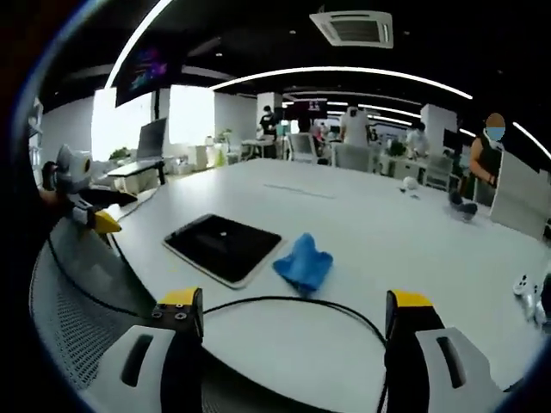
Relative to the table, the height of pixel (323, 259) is 0.019 m.
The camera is 0.213 m above the table.
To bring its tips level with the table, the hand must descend 0.109 m.
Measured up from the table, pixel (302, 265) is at 0.023 m.
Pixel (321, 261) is 0.018 m above the table.
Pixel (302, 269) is 0.021 m above the table.
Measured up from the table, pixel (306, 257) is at 0.027 m.
